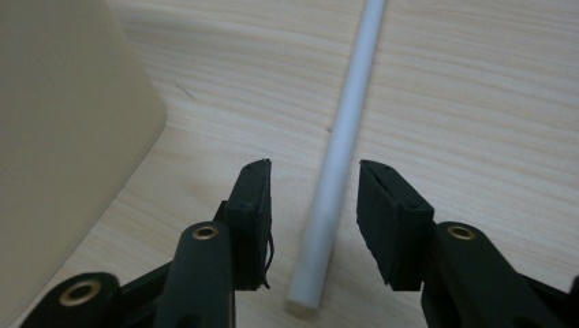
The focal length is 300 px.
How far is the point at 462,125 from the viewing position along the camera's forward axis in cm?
15.4

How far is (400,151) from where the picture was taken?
0.149 meters

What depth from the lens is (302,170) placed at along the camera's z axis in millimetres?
147

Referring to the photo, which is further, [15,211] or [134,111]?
[134,111]

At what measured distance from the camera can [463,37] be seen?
186 mm

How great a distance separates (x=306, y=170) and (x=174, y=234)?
0.225 ft

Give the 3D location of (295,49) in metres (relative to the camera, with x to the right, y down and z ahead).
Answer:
(0.004, -0.073, 0.190)

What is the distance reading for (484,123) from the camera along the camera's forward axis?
0.154 meters

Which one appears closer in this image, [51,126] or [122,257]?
[51,126]

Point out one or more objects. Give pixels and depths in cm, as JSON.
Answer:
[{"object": "white rod", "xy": [340, 141], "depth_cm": 14.6}]

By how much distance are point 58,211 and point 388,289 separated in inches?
5.39

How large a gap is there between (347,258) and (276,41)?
0.470ft

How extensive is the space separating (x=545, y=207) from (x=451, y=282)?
0.110 metres

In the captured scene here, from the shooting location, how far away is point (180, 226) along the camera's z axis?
0.137 meters

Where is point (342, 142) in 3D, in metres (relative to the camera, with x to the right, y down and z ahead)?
(0.026, -0.010, 0.145)

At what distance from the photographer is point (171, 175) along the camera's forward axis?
0.150 meters

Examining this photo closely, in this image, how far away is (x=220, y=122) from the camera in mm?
165

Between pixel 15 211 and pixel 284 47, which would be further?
pixel 284 47
